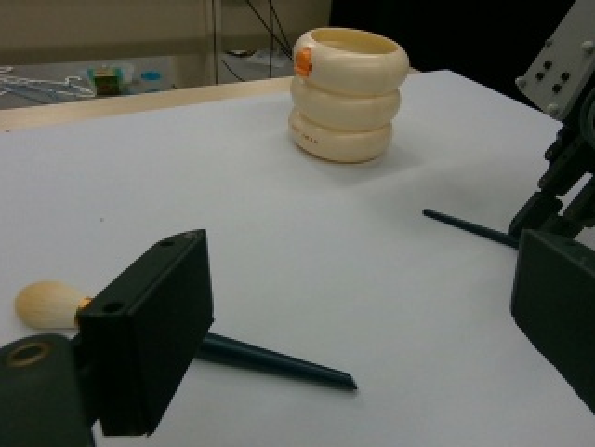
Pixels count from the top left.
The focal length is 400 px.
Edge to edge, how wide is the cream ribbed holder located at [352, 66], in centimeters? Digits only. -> 9.7
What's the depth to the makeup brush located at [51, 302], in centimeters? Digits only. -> 20.5
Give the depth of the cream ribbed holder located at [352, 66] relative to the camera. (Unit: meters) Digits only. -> 0.318
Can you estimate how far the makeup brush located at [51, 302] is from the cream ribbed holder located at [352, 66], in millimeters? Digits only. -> 257
